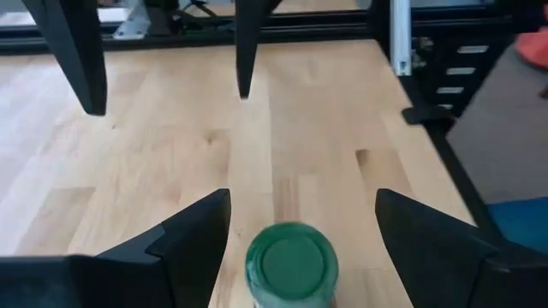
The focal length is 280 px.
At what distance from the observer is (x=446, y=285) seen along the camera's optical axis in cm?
6.8

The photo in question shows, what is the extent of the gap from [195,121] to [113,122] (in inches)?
4.26

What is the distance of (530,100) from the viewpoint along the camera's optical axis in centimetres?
161.5

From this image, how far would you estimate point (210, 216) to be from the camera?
8.3 centimetres

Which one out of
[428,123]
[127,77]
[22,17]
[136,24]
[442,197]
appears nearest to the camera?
[442,197]

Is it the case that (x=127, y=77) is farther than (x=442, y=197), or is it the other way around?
(x=127, y=77)

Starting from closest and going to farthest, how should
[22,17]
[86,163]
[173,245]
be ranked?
[173,245] → [86,163] → [22,17]

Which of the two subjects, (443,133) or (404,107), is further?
(404,107)

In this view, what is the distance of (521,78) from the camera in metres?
1.759

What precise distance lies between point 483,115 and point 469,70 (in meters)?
1.302

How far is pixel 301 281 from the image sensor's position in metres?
0.125

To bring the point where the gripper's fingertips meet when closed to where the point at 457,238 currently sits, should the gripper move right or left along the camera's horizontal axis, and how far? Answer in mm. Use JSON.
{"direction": "right", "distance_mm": 33}

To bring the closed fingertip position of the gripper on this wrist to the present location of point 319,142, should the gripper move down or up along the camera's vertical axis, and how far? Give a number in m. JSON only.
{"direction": "up", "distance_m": 0.036}

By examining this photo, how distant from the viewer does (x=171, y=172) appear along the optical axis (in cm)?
30.2

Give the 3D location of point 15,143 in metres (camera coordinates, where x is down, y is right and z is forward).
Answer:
(-0.017, -0.320, 0.337)

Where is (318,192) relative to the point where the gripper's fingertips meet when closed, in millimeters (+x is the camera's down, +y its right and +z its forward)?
(16, 32, 170)

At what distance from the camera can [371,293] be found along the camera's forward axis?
0.217 meters

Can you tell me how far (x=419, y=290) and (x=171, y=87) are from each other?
1.317 feet

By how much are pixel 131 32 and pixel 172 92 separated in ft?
0.565

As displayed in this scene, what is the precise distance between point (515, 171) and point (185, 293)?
1656 millimetres

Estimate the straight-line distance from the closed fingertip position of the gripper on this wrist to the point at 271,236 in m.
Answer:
0.039

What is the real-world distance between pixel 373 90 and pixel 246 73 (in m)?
0.304

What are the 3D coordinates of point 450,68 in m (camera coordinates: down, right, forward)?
(-0.165, 0.323, 0.509)

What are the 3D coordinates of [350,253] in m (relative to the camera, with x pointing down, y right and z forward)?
(0.083, 0.064, 0.238)

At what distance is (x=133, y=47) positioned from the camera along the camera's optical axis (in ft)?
1.544

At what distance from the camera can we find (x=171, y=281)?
0.202 ft

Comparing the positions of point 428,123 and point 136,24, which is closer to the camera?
point 428,123
